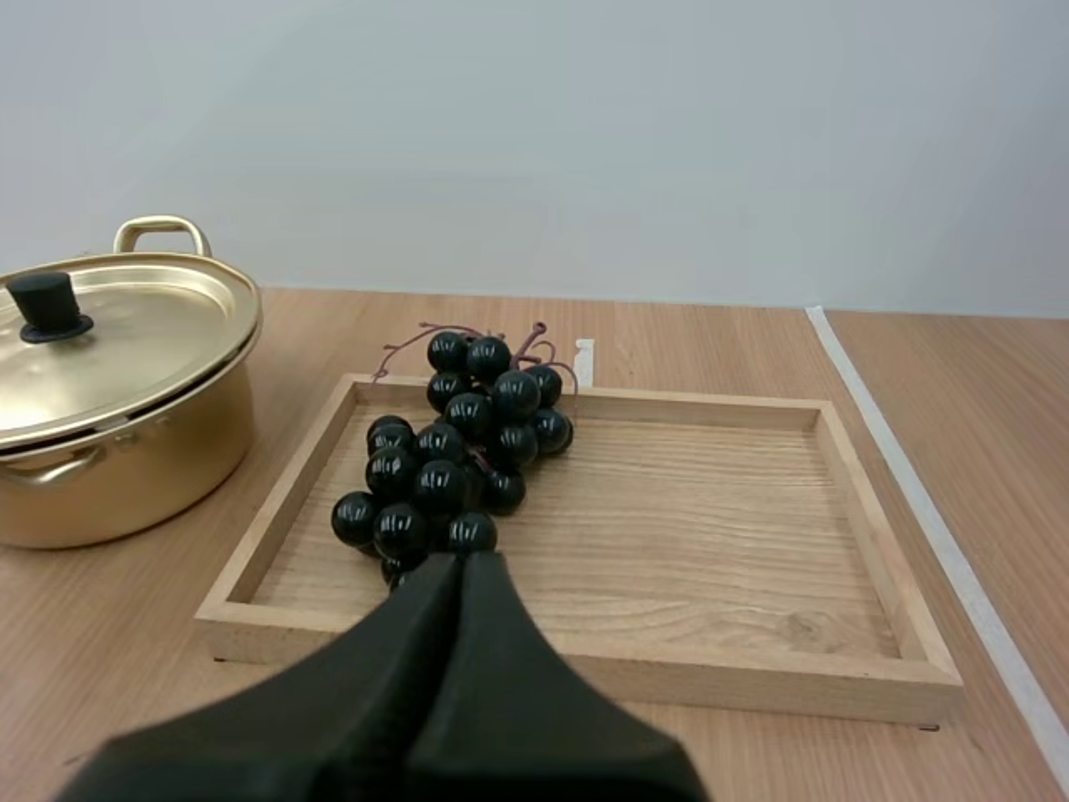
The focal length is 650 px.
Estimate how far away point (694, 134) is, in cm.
40.1
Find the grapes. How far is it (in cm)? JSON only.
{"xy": [450, 453], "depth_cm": 25.3}
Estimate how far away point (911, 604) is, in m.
0.23
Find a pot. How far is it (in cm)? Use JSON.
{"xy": [119, 411], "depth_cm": 24.0}
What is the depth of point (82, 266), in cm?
34.5
